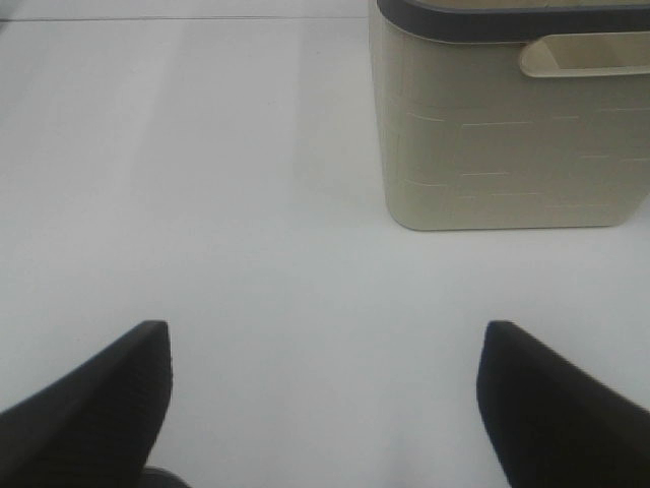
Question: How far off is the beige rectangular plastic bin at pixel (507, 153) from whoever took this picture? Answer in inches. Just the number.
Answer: 13.0

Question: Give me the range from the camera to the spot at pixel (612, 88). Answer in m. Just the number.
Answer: 0.286

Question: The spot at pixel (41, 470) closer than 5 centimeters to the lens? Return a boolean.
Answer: False

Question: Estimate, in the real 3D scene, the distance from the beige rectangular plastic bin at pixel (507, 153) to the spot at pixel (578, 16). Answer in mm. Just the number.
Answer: 99

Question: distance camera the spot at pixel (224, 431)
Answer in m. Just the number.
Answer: 0.314

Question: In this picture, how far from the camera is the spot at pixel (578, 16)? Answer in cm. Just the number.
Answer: 24.8

